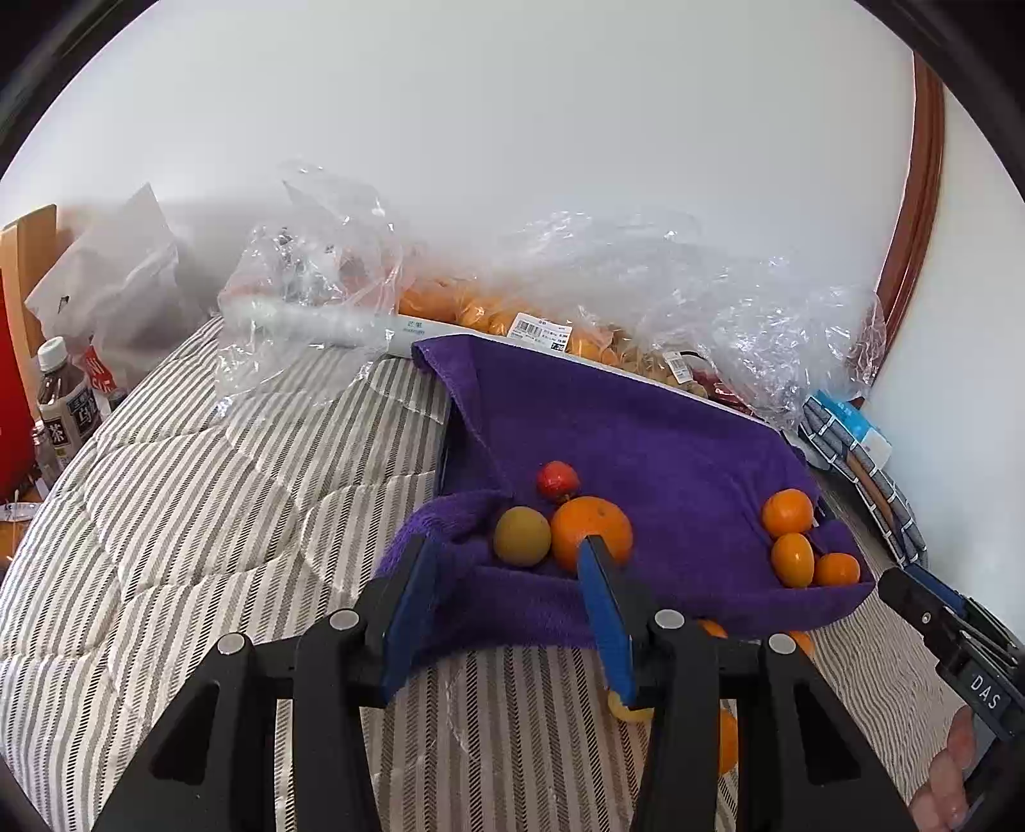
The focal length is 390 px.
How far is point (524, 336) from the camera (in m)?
0.368
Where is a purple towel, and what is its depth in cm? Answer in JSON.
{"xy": [628, 423], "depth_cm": 31.4}
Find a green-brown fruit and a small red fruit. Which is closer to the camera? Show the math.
Green-brown fruit: pixel (521, 535), depth ≈ 17.1 cm
Small red fruit: pixel (558, 480), depth ≈ 21.2 cm
Comparison: 17.1 < 21.2
Closer to the camera: green-brown fruit
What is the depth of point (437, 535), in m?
0.135
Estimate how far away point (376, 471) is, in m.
0.210
